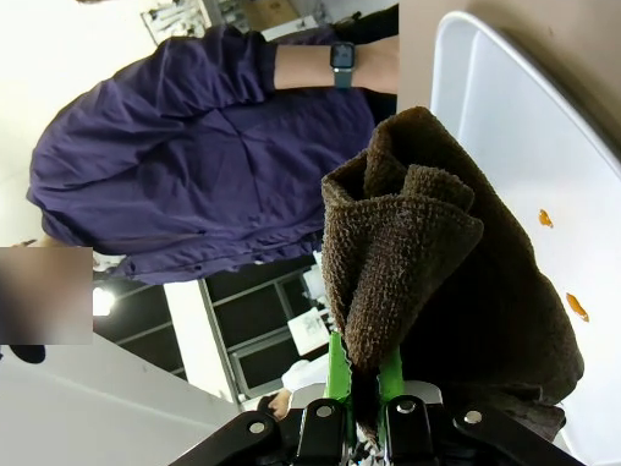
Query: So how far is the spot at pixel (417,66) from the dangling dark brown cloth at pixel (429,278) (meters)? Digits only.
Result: 0.36
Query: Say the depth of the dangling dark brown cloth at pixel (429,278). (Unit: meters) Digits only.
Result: 0.12
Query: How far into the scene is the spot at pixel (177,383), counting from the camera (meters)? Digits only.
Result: 4.47
